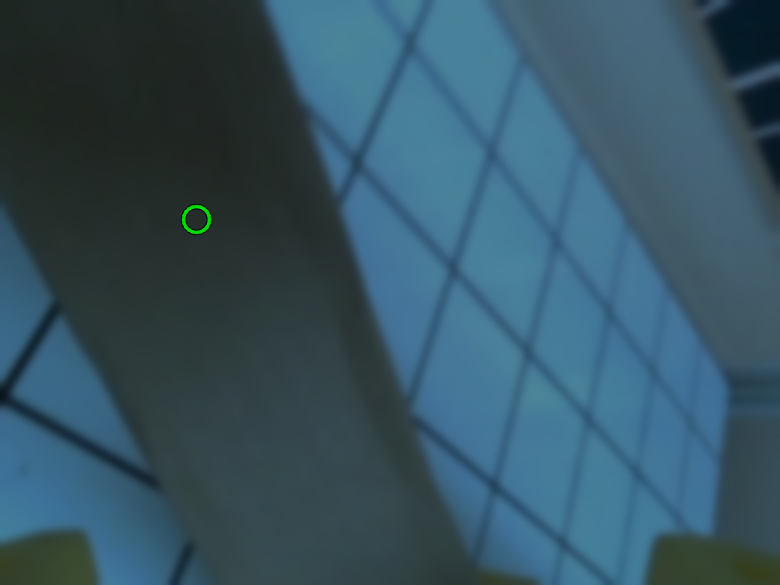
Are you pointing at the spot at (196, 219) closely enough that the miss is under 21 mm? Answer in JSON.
{"value": false}
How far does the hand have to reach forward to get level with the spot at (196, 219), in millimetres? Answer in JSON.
{"value_mm": 45}
